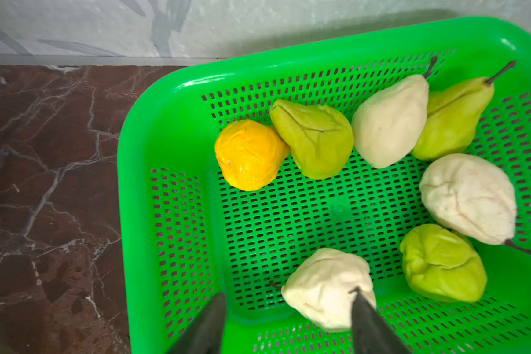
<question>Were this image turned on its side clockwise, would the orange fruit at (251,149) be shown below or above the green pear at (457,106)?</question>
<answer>Above.</answer>
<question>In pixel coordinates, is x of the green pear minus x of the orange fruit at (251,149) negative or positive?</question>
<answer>Positive.</answer>
